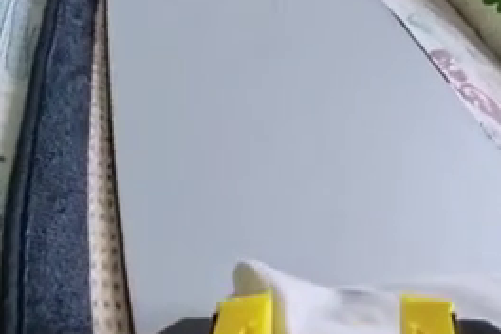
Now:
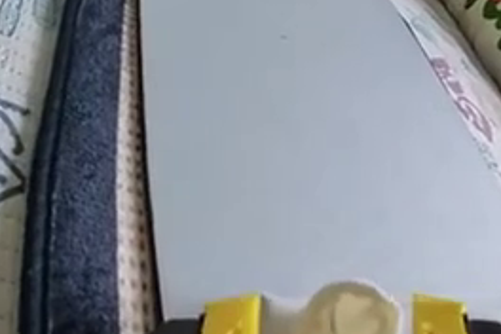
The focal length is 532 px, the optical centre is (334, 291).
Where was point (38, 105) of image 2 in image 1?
[12, 151]
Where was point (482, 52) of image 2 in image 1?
[489, 37]
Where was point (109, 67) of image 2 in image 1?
[78, 106]
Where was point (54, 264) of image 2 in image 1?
[28, 293]
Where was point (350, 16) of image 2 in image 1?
[335, 21]
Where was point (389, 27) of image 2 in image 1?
[380, 26]
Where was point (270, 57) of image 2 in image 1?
[247, 73]
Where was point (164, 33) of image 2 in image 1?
[133, 65]
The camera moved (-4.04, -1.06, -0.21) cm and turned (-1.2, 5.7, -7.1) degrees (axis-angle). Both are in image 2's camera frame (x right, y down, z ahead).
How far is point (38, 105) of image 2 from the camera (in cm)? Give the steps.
In image 1: (12, 151)
Lens distortion: too large to triangulate
Estimated depth ~ 24.8 cm
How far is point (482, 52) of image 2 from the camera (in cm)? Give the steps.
In image 1: (489, 37)
Lens distortion: too large to triangulate
Estimated depth ~ 146.5 cm
